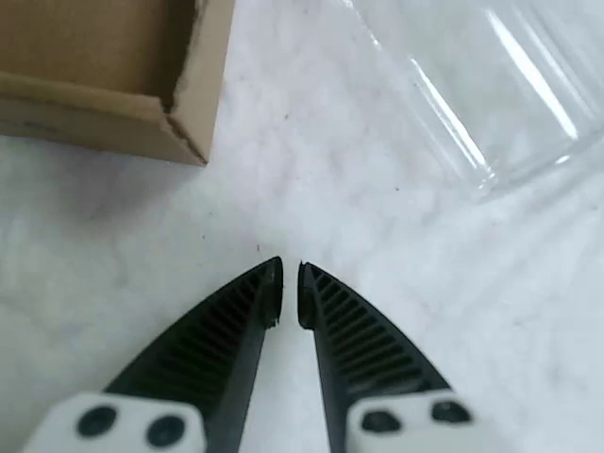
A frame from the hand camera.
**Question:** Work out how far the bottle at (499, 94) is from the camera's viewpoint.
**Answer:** Roughly 7.6 inches.

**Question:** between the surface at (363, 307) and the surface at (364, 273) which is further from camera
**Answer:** The surface at (364, 273).

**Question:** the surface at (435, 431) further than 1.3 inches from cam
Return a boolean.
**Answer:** True

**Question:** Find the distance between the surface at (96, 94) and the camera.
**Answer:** Roughly 3.7 inches.

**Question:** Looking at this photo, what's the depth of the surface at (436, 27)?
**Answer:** Roughly 7.6 inches.

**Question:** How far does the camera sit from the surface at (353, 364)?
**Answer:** Roughly 3.7 inches.

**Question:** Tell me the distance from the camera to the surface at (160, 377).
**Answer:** Roughly 3.5 inches.

